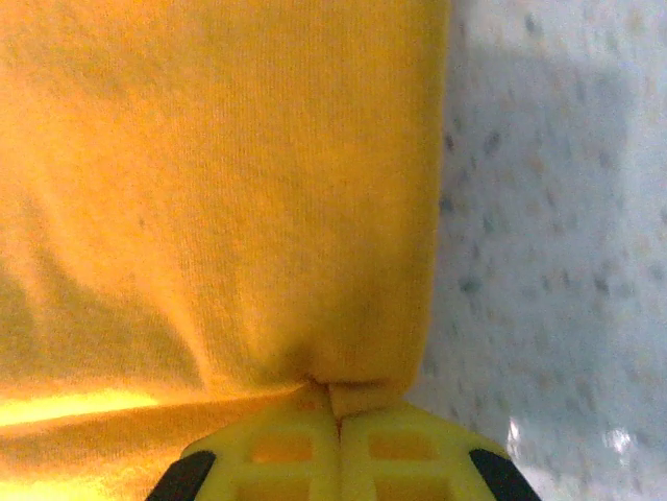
What's the z-distance of the spot at (161,282) from the camera? Give it in inches. Digits only.
3.3

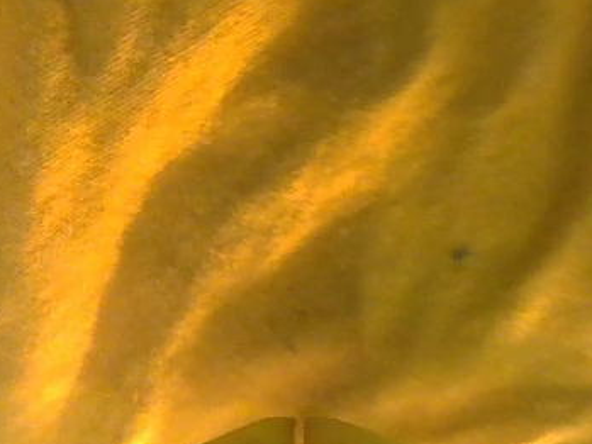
What's the z-distance of the spot at (428,251) from the camera? Give it in inches. Digits only.
4.0

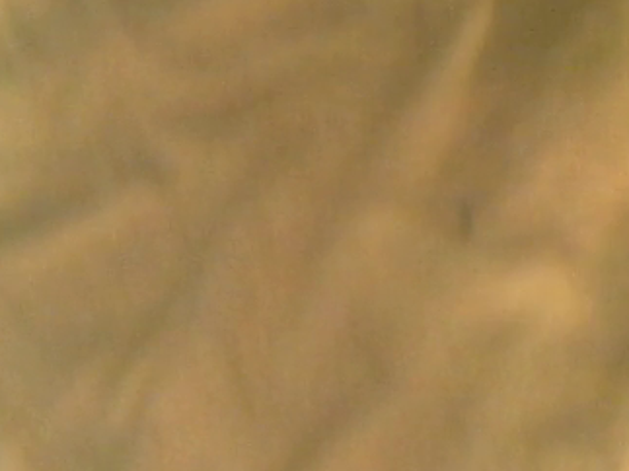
What's the z-distance of the spot at (8,265) from the camera? Give it in inches. Digits only.
8.5

